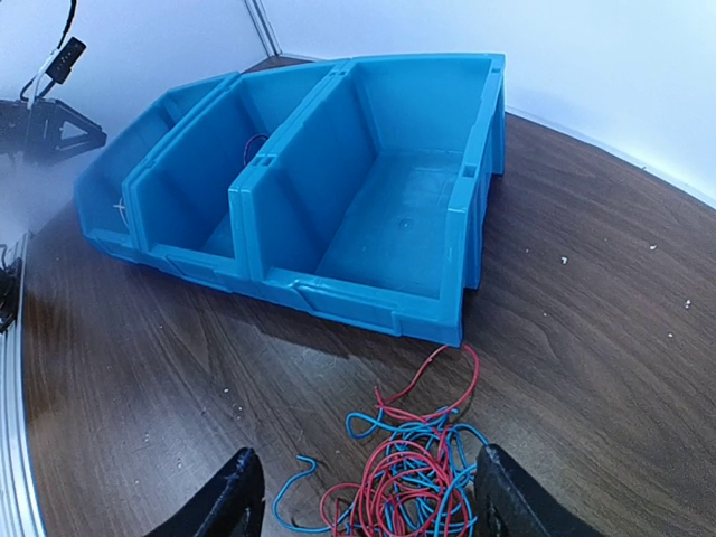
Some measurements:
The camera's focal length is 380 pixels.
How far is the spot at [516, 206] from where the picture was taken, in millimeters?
The distance between the lens and the spot at [516, 206] is 324 millimeters.
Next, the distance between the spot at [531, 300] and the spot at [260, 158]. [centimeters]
The vector from the spot at [531, 300] to the spot at [260, 158] has a length of 22.9 centimeters.
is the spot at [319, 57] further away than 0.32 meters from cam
yes
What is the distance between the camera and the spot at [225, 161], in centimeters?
Relative to the camera, the spot at [225, 161] sits at a depth of 40.4 centimeters.
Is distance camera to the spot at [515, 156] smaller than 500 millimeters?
yes
